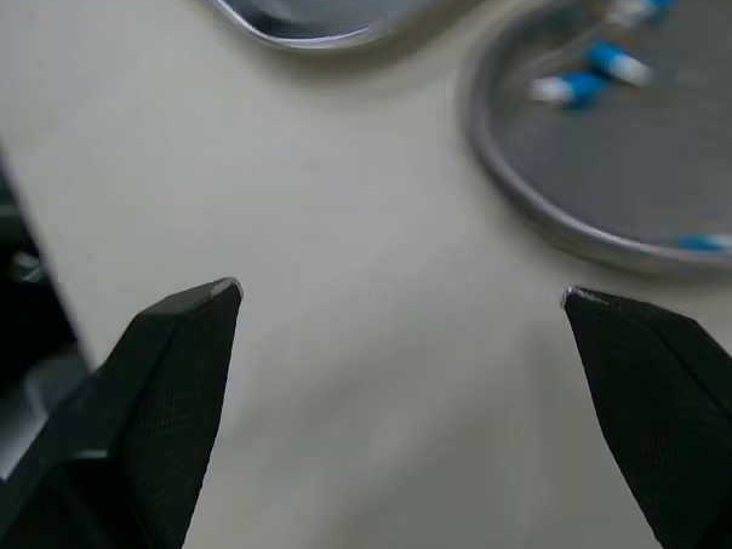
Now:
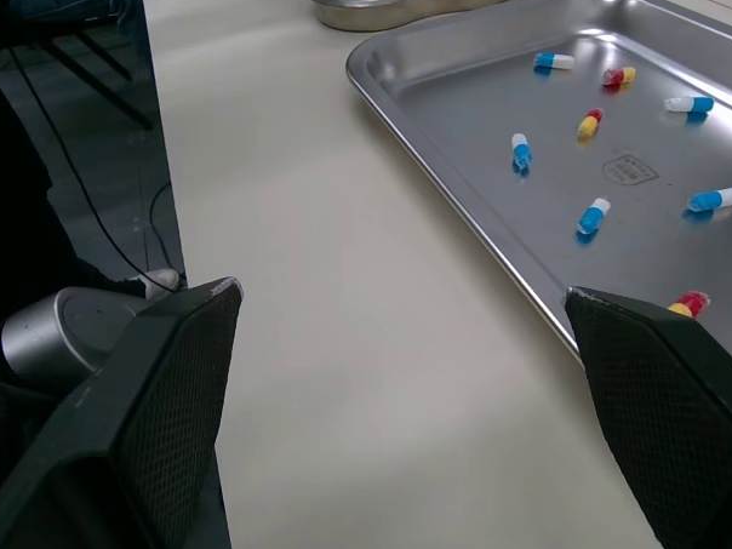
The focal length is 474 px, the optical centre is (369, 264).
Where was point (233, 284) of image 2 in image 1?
on the gripper
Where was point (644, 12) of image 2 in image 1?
out of view
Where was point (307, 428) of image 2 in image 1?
[39, 108]
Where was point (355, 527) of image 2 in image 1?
[73, 146]
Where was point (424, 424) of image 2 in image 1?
[119, 79]
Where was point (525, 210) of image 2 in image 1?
out of view
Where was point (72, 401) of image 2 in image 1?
on the gripper
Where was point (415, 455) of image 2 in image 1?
[112, 97]
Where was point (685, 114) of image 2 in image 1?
out of view
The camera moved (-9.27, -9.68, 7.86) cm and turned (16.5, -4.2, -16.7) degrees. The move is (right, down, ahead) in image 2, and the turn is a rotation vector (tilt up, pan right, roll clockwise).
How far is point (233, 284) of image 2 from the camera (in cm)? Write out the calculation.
Same point in image 1: it moves with the camera, so can't triangulate
Depth ≈ 9.9 cm
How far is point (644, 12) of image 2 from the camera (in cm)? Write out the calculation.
Same point in image 1: out of view, so can't triangulate
Depth ≈ 30.0 cm
